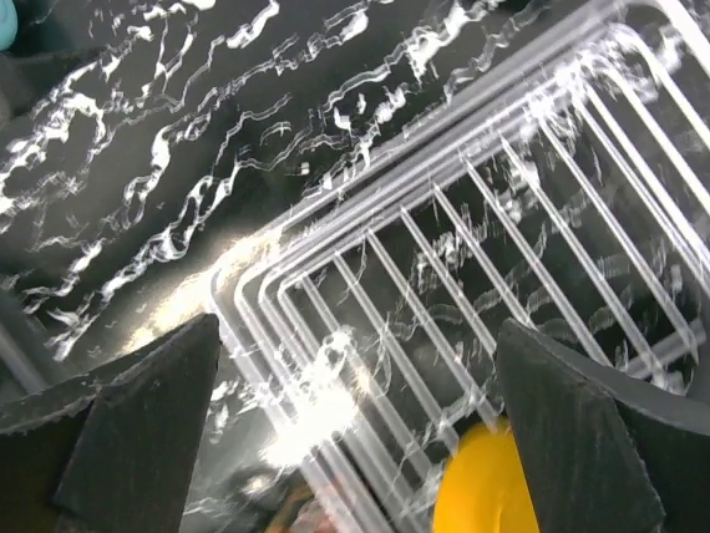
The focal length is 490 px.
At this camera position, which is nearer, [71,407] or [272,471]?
[71,407]

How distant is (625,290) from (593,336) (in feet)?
0.140

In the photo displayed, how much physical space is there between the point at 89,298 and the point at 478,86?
1.178ft

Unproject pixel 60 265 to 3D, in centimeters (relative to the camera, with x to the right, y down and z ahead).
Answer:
(-24.6, -0.1, 40.6)

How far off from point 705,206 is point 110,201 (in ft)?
1.539

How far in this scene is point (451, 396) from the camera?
1.230 ft

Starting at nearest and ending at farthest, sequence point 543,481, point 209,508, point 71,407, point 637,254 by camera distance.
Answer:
point 71,407 → point 543,481 → point 637,254 → point 209,508

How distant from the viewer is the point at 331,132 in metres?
0.388

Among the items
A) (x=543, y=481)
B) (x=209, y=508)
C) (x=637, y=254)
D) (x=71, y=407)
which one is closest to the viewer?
(x=71, y=407)

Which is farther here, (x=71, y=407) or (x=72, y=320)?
(x=72, y=320)

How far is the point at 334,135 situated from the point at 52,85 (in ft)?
0.664

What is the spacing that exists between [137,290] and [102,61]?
7.68 inches

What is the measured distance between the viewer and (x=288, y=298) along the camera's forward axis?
38.8 cm

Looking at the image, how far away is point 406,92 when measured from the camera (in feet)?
1.259

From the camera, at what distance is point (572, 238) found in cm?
37.0

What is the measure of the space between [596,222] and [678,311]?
0.091 m

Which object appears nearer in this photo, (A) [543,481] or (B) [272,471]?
(A) [543,481]

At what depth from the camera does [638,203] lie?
0.366 meters

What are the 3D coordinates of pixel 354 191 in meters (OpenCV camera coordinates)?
(0.000, -0.059, 0.385)

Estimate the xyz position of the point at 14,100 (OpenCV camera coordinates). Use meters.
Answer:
(-0.138, -0.067, 0.196)

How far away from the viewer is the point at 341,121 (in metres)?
0.388

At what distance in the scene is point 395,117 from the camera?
1.260ft

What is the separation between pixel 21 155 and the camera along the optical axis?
41.1 cm
